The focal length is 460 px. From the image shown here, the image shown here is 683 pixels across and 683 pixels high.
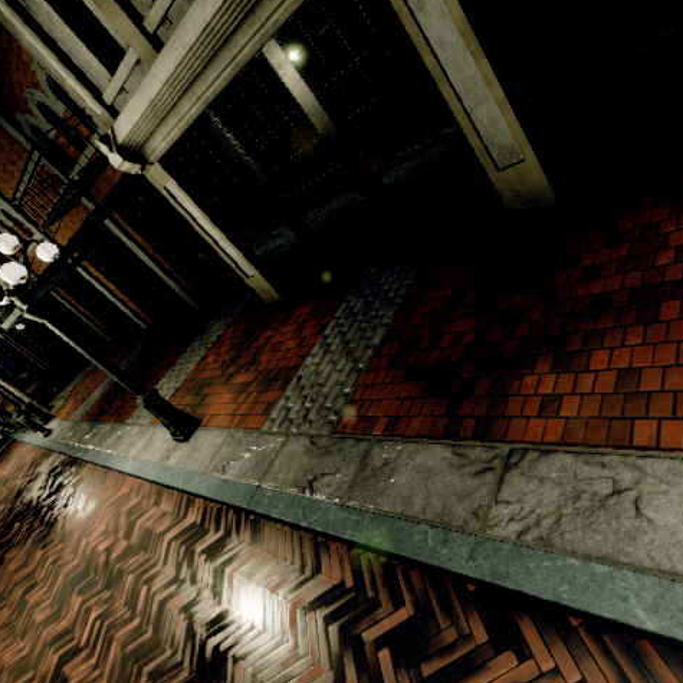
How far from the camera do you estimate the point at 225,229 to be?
7.81 meters

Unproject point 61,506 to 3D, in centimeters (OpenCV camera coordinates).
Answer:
(-515, 303, 842)

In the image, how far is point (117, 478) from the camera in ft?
25.1

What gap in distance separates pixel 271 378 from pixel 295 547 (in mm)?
2752

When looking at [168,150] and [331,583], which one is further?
[168,150]

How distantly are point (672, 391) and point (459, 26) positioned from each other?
340cm

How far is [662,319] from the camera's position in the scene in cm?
309

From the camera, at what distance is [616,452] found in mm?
2637

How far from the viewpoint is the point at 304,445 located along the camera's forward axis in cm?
464

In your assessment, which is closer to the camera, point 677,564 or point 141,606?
point 677,564

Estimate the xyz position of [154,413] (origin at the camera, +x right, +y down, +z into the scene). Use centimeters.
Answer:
(-260, 100, 636)

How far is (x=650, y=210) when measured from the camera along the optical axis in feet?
12.8

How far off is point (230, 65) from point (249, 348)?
4126 millimetres

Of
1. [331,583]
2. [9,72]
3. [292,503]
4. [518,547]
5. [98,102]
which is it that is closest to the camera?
[518,547]

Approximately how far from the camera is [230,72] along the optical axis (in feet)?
17.2

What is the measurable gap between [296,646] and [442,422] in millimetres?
1906

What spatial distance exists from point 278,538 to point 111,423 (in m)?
7.04

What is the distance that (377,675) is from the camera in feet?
9.01

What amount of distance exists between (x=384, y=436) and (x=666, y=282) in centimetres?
241

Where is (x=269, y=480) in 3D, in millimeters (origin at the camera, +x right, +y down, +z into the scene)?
(-717, 1383, 4574)

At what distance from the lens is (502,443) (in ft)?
10.4

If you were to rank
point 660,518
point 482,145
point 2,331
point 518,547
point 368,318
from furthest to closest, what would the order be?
point 2,331 → point 368,318 → point 482,145 → point 518,547 → point 660,518

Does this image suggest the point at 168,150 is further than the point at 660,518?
Yes
